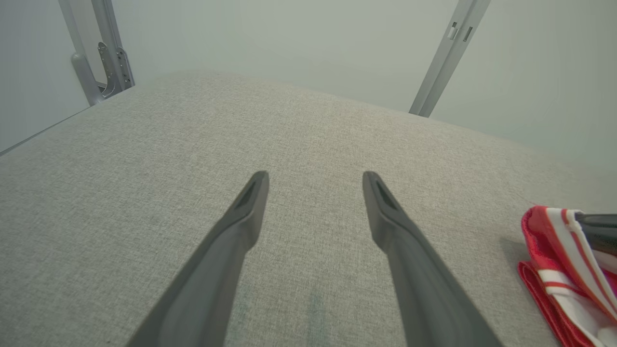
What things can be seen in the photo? Gripper fingers, grey surface, cloth, metal posts, pale panels
How far is the spot seen at x=554, y=250 away from the spot at pixel x=338, y=203? 0.167 m
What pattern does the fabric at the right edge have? Red and white stripes
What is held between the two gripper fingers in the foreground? Nothing
